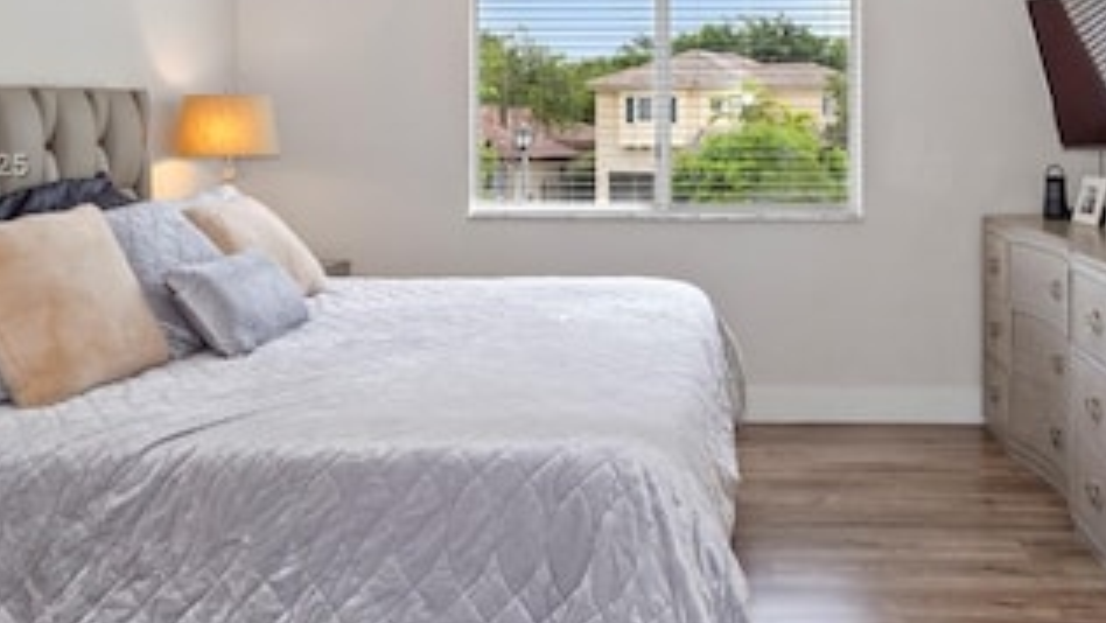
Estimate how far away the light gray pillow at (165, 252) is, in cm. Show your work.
Opposite edges: (134, 202), (205, 349)
Actual size ≈ 40.2 cm
Size in the image = √((205 - 134)² + (349 - 202)²) = 163 px
Focal length ≈ 1200 px
Depth = focal length · actual size / size in the image = 1200 · 40.2 / 163 = 296.0 cm
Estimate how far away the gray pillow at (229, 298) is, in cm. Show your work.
Opposite edges: (190, 325), (291, 274)
Actual size ≈ 27.2 cm
Size in the image = √((291 - 190)² + (325 - 274)²) = 113 px
Depth = focal length · actual size / size in the image = 1200 · 27.2 / 113 = 288.8 cm
